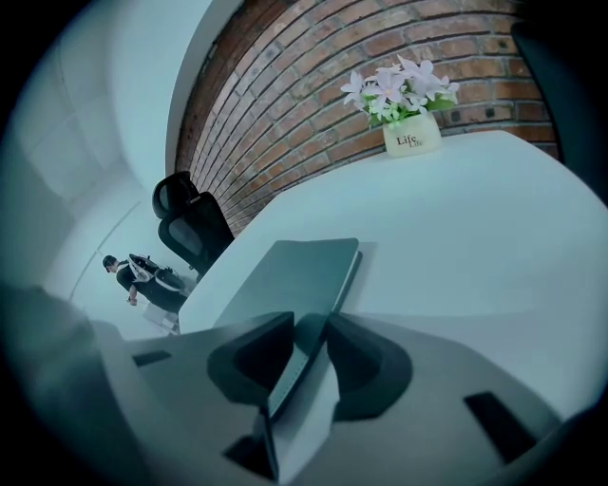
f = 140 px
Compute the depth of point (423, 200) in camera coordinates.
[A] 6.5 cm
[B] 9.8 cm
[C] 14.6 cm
[C]
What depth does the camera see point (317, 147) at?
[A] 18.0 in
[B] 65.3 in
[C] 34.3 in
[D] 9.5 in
[A]
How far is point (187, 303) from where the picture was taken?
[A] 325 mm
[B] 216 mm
[A]
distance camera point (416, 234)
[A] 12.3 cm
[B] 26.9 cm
[A]
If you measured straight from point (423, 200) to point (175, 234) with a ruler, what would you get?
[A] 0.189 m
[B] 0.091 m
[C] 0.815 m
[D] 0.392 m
[C]
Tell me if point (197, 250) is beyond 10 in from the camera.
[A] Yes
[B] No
[A]
